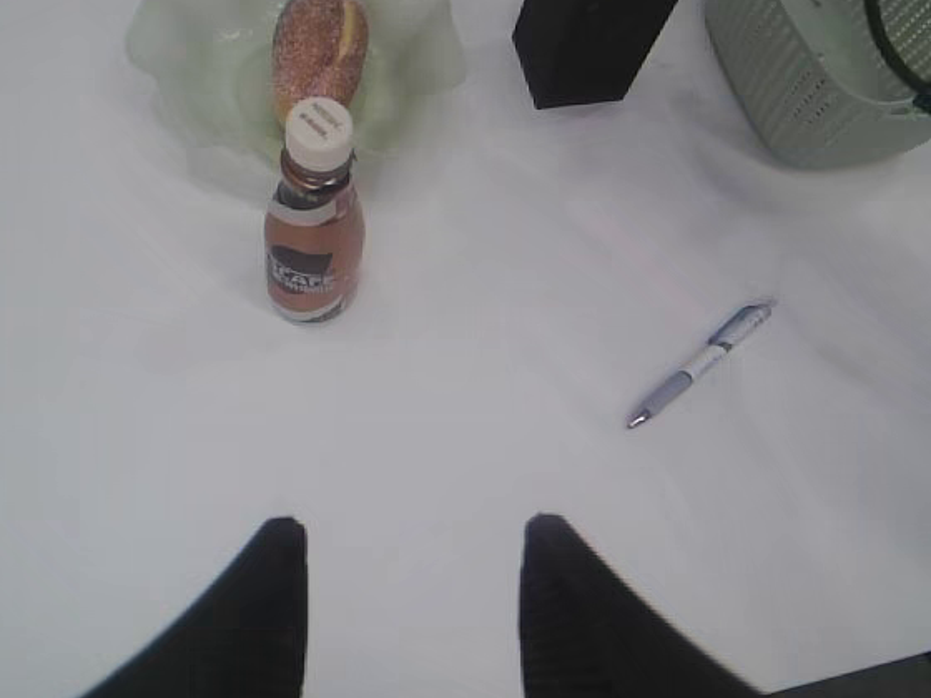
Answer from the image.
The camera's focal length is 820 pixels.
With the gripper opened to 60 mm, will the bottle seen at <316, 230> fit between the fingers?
Yes.
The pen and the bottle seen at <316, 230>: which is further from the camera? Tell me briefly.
The pen, by depth.
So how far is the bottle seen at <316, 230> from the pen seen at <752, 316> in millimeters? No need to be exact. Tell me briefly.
I get 310 mm.
